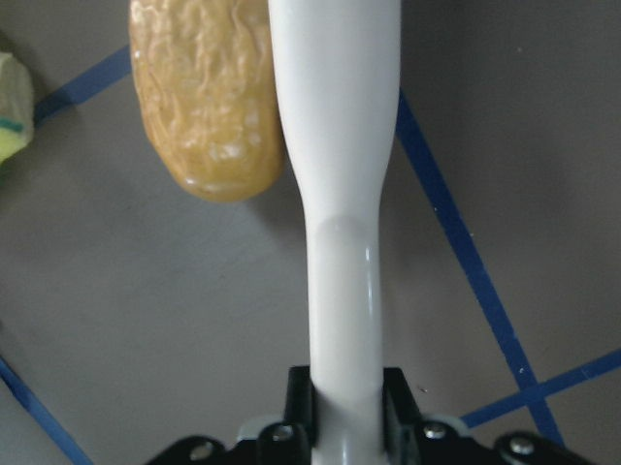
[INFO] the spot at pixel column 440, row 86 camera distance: 0.190m
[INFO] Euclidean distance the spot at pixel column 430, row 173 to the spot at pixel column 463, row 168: 0.015m
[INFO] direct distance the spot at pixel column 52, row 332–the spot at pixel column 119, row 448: 0.077m
